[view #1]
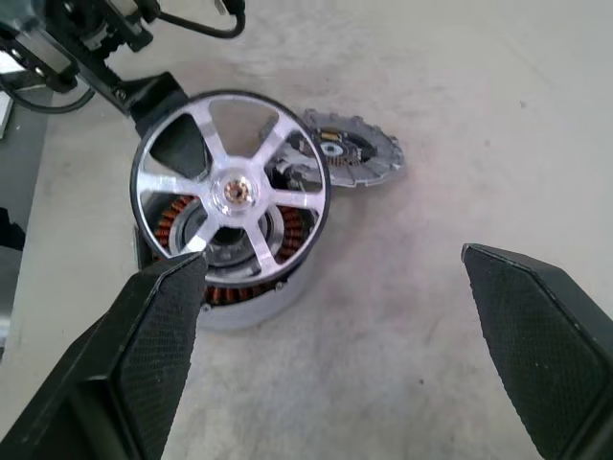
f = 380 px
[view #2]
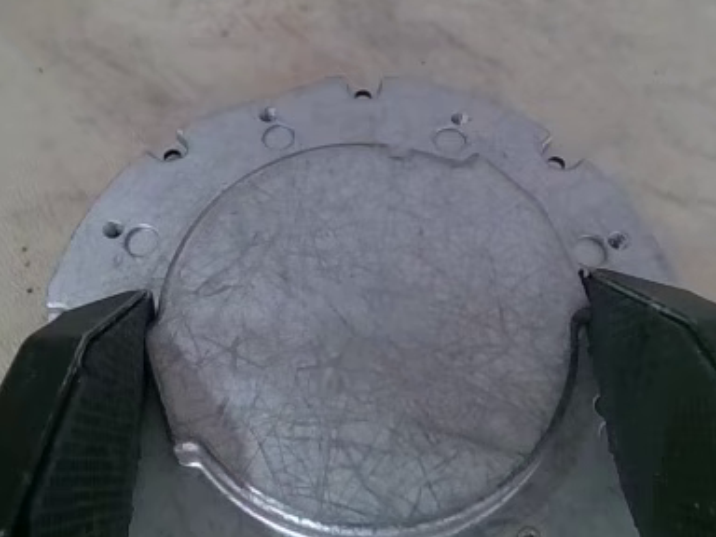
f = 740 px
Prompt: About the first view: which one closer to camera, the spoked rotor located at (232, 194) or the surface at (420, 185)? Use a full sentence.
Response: Between the spoked rotor located at (232, 194) and the surface at (420, 185), the one more in the foreground is the spoked rotor located at (232, 194).

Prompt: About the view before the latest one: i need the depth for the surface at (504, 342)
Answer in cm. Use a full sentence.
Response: Measured from the camera, the surface at (504, 342) is 8.2 cm away.

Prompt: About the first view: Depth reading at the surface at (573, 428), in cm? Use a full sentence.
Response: The range from the camera to the surface at (573, 428) is 6.1 cm.

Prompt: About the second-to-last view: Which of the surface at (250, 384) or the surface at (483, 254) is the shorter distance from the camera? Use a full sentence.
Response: In the comparison between the surface at (250, 384) and the surface at (483, 254), the closer to the camera is the surface at (483, 254).

